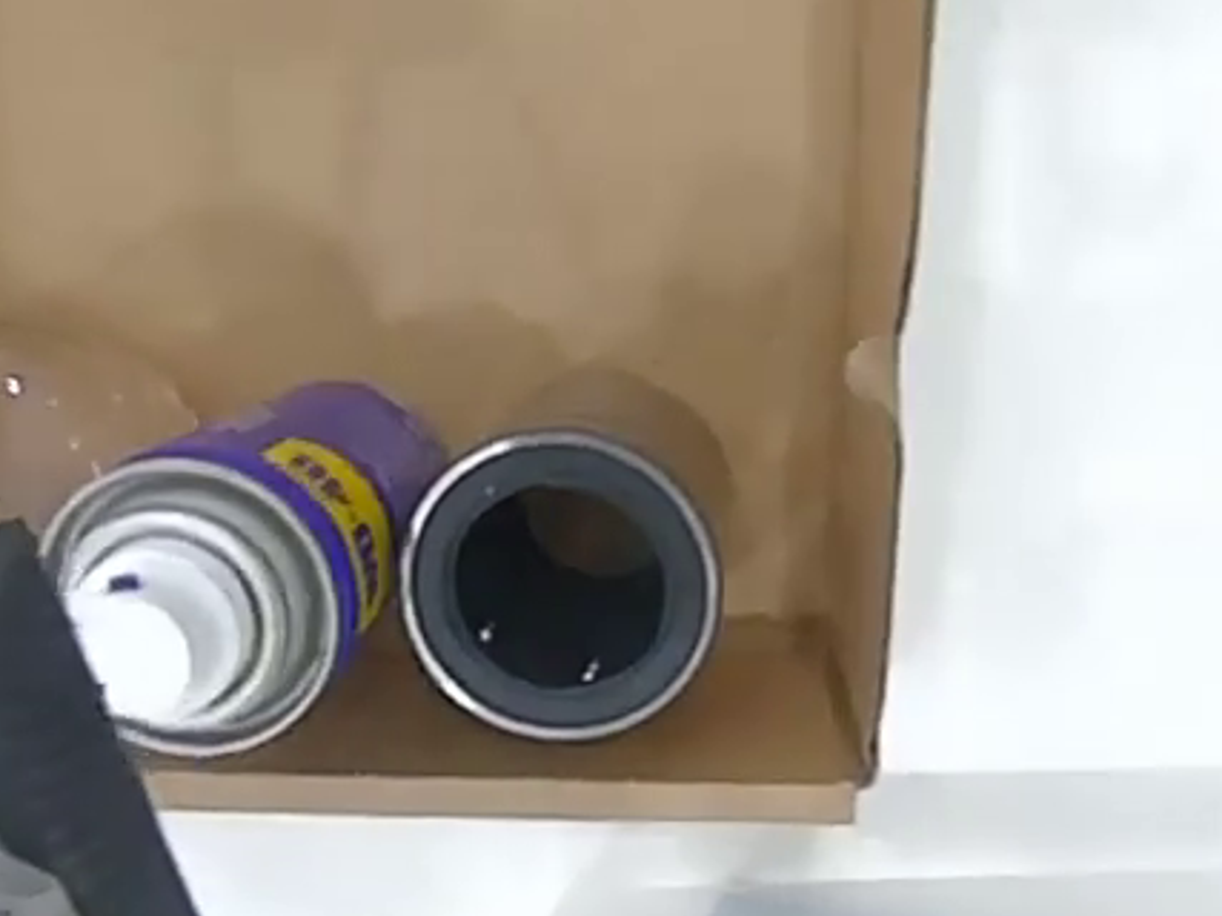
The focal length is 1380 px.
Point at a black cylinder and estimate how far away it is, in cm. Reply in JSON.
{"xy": [562, 565], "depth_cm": 23.9}
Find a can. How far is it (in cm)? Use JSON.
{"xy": [218, 576], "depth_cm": 18.2}
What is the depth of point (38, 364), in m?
0.25
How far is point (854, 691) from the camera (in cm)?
24.9
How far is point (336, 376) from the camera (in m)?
0.28
